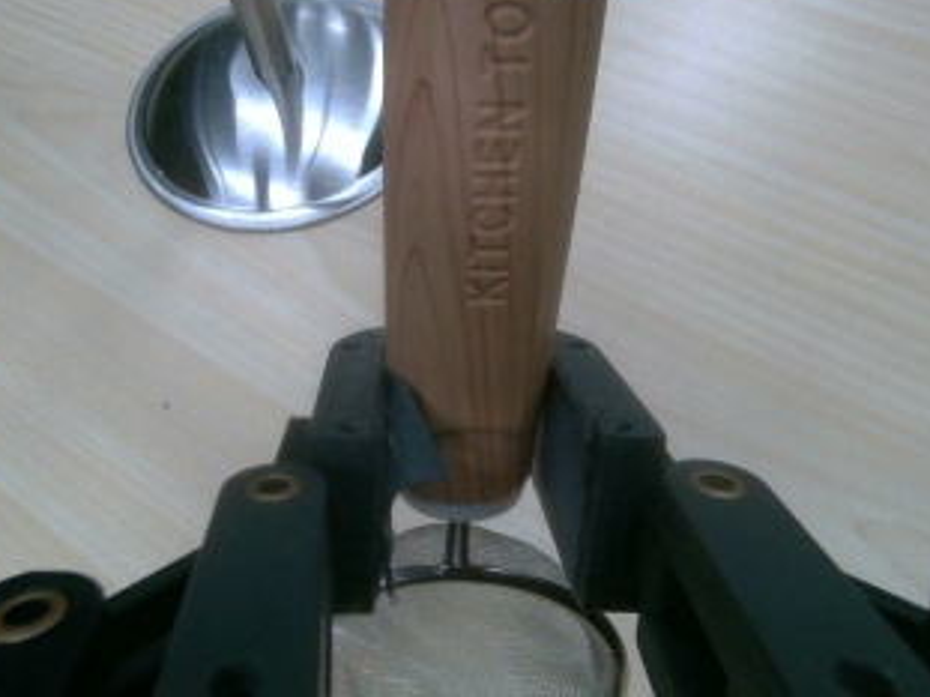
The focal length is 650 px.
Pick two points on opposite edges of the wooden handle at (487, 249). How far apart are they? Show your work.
Actual size ≈ 2.3 cm
Endpoints: (387, 249), (566, 249)
Size in pixels = 566 − 387 = 179 px
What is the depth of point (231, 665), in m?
0.048
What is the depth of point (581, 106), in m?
0.075
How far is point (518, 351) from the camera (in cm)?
8.6
